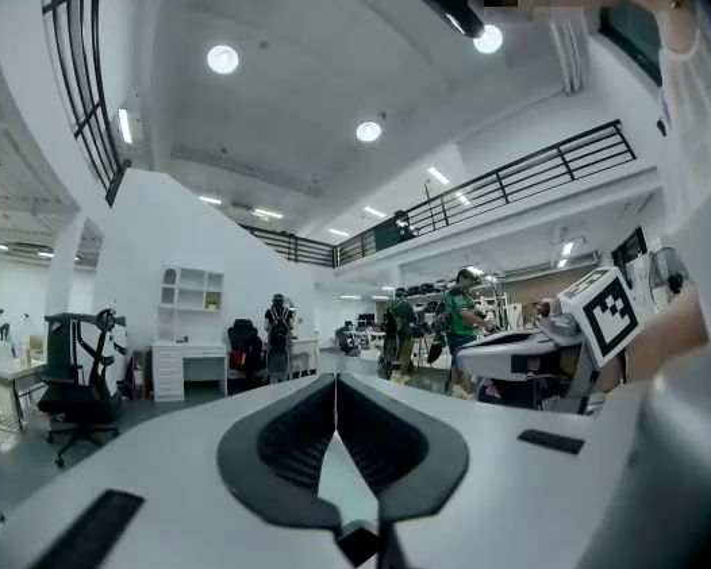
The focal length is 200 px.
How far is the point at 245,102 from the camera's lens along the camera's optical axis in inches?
130.80

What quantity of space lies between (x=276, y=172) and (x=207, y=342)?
574.5 cm

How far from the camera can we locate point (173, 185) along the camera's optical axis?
8.121ft

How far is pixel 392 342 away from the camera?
3.29 m

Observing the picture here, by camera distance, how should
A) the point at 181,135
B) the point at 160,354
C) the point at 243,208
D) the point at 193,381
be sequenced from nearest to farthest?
1. the point at 160,354
2. the point at 193,381
3. the point at 181,135
4. the point at 243,208

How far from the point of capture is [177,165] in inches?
174.84

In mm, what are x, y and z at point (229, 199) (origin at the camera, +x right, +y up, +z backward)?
(-4892, 3331, -6650)

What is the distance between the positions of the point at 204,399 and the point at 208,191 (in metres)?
7.25

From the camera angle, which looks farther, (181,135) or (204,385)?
(181,135)

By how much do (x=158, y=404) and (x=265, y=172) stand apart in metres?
6.78

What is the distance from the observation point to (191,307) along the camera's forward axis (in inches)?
98.04

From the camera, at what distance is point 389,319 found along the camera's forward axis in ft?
11.13

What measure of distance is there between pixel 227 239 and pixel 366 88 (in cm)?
447.7

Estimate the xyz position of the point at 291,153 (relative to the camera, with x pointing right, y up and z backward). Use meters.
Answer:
(-1.866, 3.966, -5.241)

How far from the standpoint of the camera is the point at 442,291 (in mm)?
4169

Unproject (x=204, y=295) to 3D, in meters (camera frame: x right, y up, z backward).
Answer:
(-2.310, -0.195, -2.652)

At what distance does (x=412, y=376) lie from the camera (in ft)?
11.94

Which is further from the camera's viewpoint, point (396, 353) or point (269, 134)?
point (269, 134)

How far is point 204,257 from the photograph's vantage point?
280.2 cm

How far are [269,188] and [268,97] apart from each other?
11.411 feet

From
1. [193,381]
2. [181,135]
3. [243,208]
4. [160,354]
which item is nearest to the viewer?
[160,354]

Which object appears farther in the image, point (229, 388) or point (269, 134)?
point (269, 134)

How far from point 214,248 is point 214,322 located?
1.26 m
